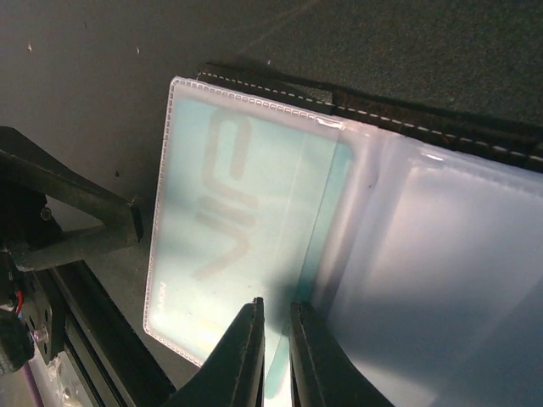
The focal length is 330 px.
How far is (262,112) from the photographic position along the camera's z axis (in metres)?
0.086

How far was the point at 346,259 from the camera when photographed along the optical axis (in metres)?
0.077

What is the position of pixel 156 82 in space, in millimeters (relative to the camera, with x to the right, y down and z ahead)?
(-46, -51, 137)

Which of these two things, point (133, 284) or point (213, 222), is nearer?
point (213, 222)

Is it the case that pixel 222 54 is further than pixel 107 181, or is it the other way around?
pixel 107 181

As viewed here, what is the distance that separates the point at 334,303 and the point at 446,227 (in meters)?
0.032

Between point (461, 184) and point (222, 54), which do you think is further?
point (222, 54)

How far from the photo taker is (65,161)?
0.219 metres

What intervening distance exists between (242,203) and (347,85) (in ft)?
0.136

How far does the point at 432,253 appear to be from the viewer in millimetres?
64

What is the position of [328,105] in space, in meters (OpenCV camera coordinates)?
(0.015, -0.025, 0.085)

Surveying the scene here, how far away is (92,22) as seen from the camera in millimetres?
169

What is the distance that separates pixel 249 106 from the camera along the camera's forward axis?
0.088 meters

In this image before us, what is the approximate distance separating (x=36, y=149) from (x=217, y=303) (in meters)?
0.101

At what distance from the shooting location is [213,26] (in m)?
0.110

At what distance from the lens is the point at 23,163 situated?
12.7 centimetres

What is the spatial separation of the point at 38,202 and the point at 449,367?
0.173m

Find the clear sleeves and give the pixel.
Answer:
(441, 229)
